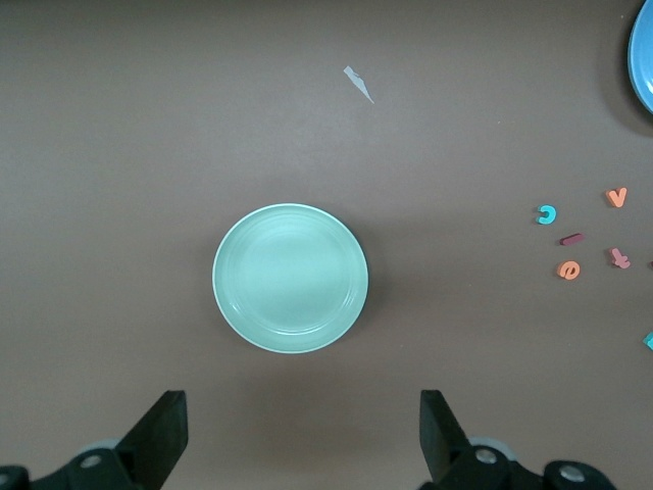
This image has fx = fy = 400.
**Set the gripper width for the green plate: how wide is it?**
7.8 inches.

